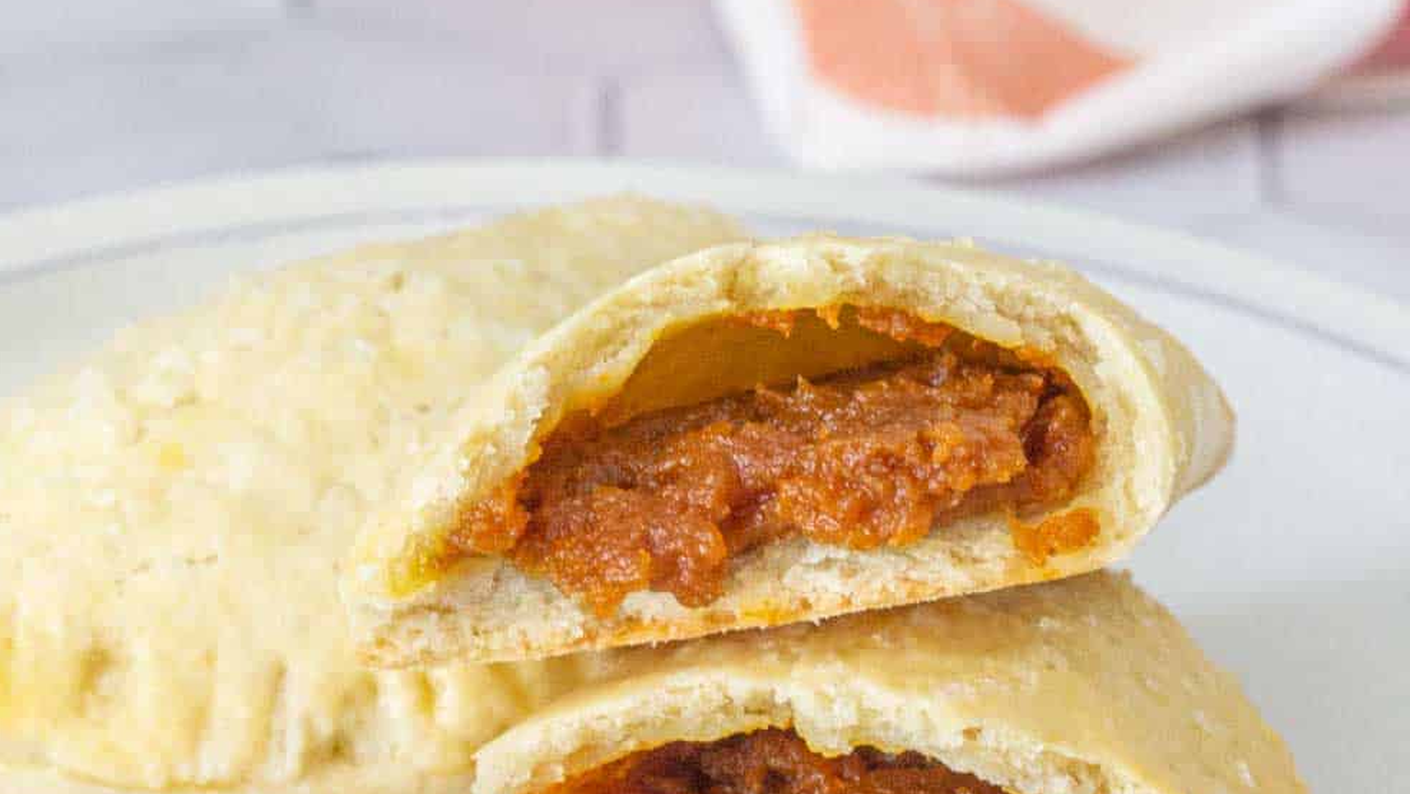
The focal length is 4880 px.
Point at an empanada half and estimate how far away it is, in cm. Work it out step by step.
Pixel: (787, 453)
Edges: (361, 539), (1197, 369)
Apparent size = √((1197 - 361)² + (539 - 369)²) = 853 px
True size ≈ 7.8 cm
Depth = focal length · true size / apparent size = 4880 · 7.8 / 853 = 44.6 cm
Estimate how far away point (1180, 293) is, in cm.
52.9
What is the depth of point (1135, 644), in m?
0.448
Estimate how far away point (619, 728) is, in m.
0.442
